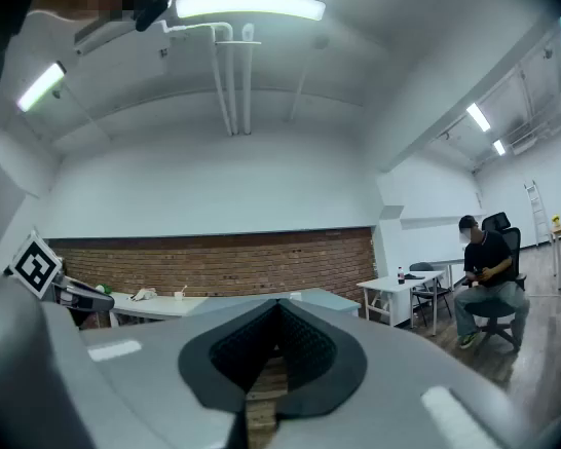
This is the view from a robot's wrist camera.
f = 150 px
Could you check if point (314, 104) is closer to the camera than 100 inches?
yes

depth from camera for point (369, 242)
It's roughly 183.5 centimeters from the lens.

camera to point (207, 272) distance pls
It's about 150.9 centimeters away.

